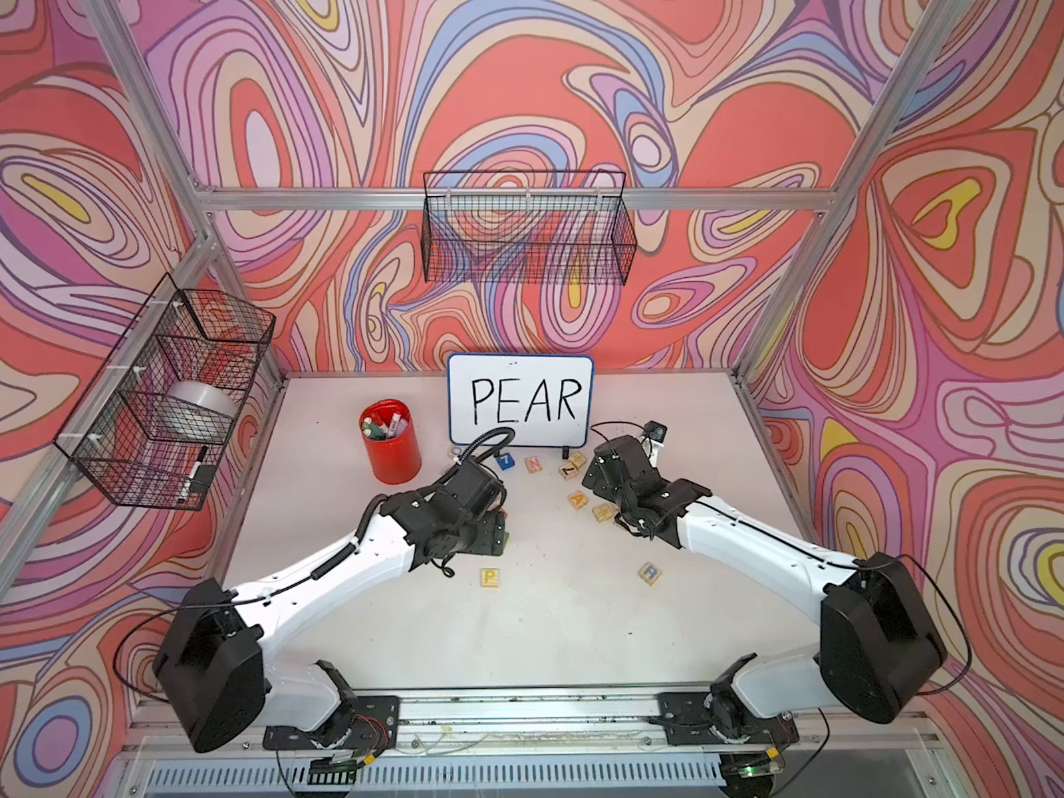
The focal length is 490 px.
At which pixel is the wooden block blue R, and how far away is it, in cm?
(650, 572), 89.4 cm
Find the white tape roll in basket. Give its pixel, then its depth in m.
(191, 409), 0.706 m
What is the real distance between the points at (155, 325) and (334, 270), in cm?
38.2
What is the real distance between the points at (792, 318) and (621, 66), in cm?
64.3
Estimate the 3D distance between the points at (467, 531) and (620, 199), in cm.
65.8
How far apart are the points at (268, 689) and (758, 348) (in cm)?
121.7
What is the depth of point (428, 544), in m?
0.559
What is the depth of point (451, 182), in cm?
91.1
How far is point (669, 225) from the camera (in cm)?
98.3
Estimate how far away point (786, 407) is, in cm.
108.9
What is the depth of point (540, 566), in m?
0.912
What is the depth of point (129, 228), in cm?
76.0
